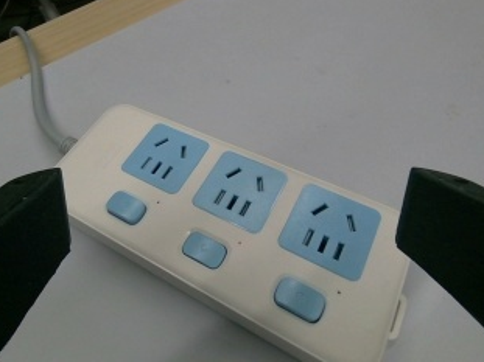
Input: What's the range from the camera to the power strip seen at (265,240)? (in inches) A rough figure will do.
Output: 6 inches
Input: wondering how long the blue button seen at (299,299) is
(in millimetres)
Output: 17 millimetres
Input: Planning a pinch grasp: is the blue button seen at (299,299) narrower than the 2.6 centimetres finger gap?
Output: yes
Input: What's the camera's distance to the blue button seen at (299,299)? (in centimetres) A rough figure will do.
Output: 13 centimetres
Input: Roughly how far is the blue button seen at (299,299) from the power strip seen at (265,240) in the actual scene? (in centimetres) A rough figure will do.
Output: 3 centimetres
